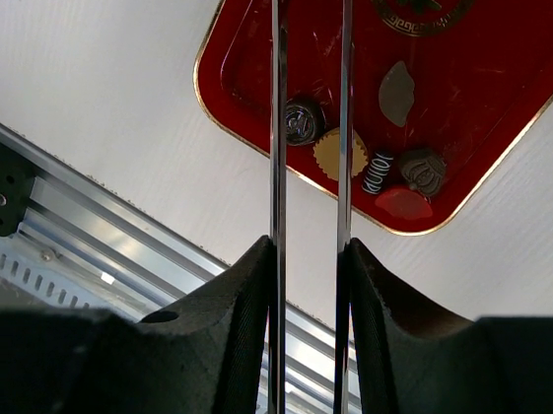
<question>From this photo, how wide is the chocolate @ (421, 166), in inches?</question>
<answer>0.9 in.</answer>
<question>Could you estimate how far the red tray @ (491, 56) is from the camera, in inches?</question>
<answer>7.9 in.</answer>
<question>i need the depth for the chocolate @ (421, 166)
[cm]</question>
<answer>21.1 cm.</answer>
